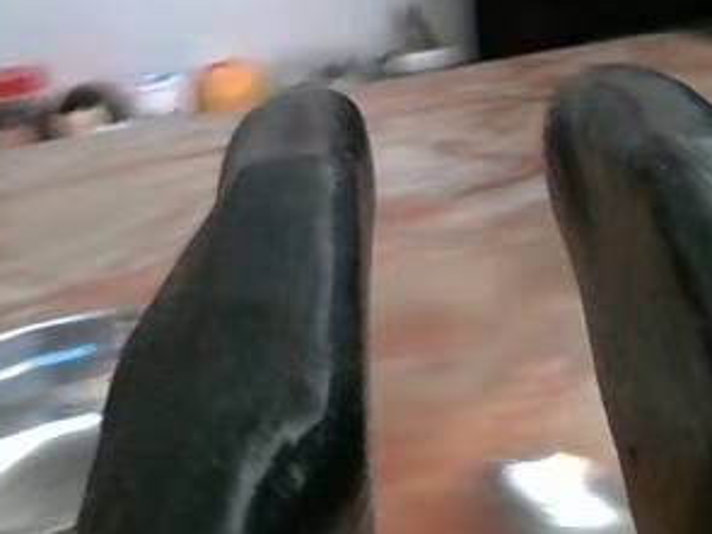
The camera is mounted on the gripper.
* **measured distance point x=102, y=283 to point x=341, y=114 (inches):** 18
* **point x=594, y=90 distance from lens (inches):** 4
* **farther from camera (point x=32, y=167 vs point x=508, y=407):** point x=32, y=167
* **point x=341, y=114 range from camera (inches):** 4
